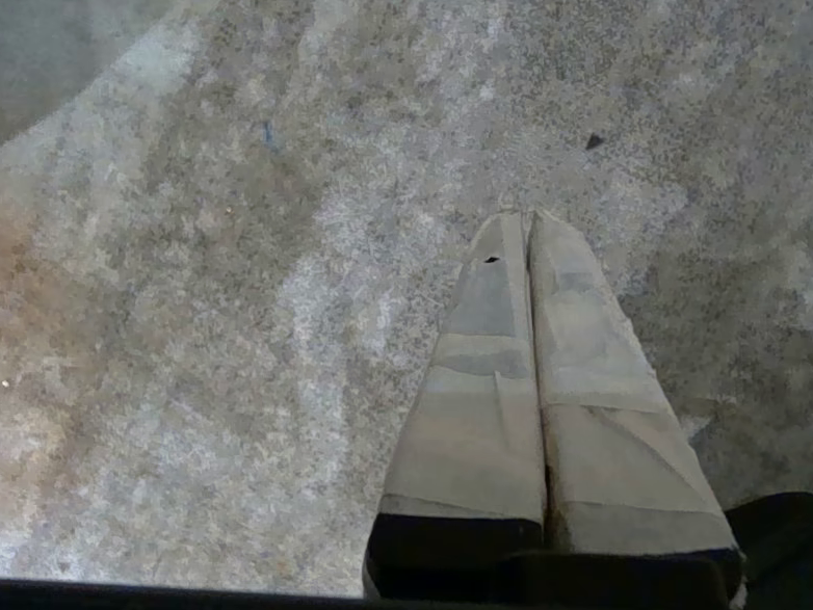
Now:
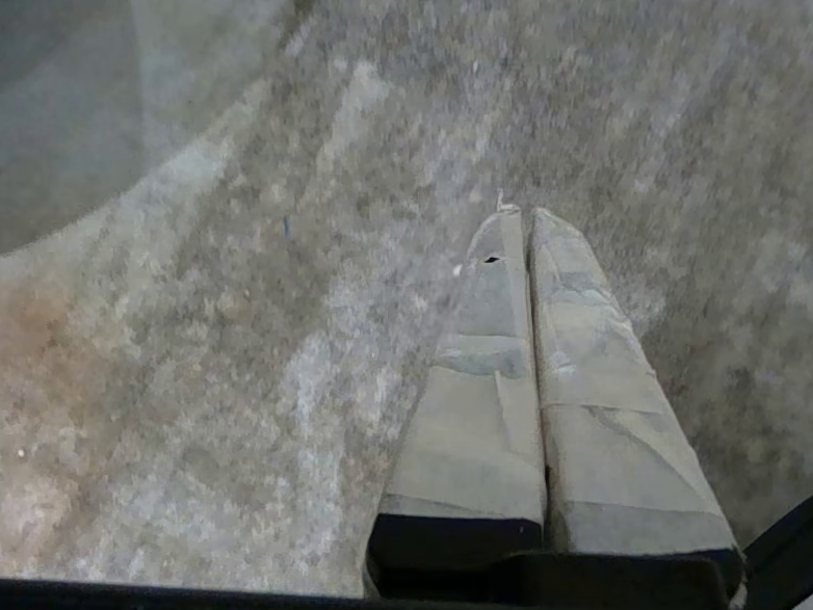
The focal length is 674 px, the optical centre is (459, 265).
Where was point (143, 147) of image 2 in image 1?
[93, 37]
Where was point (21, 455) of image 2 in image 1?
[5, 385]
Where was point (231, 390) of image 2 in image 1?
[220, 316]
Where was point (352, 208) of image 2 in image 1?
[343, 108]
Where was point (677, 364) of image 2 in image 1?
[717, 285]
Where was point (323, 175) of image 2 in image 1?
[307, 68]
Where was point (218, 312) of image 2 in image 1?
[199, 232]
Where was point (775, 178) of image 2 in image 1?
out of view
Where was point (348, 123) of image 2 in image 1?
[334, 3]
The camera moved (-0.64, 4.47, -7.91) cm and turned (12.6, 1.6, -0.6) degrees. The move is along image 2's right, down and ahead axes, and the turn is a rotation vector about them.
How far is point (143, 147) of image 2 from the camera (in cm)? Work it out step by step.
In image 1: (93, 37)
Lens distortion: small
Corrected for the turn = (93, 37) rotated by (-12.6, -1.6, 0.6) degrees = (88, 187)
Parallax in x = 88 - 143 = -55 px
Pixels from centre = 88 - 459 = -371 px
Depth = (focal length * move right - pixels from centre * move ahead) / parallax = (674 * (-0.64) - (-371) * (-7.91)) / (-55) = (-431.36 - 2934.61) / (-55) = -3365.97 / (-55) = 61.2 cm
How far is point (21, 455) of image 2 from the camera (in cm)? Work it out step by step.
In image 1: (5, 385)
Lens distortion: small
Corrected for the turn = (5, 385) rotated by (-12.6, -1.6, 0.6) degrees = (-57, 546)
Parallax in y = 546 - 455 = 91 px
Pixels from centre = 546 - 265 = 281 px
Depth = (focal length * move down - pixels from centre * move ahead) / parallax = (674 * 4.47 - 281 * (-7.91)) / 91 = (3012.78 - (-2222.71)) / 91 = 5235.49 / 91 = 57.5 cm
